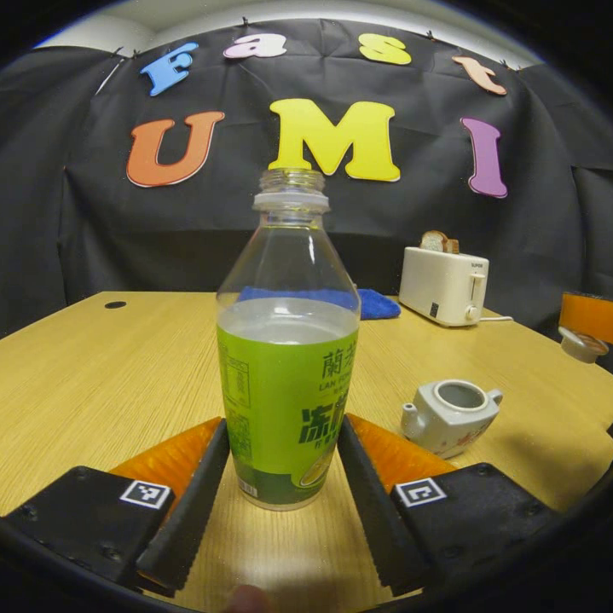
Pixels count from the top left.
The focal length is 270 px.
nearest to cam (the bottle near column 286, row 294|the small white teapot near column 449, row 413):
The bottle
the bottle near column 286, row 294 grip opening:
5 cm
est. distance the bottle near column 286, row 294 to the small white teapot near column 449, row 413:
14 cm
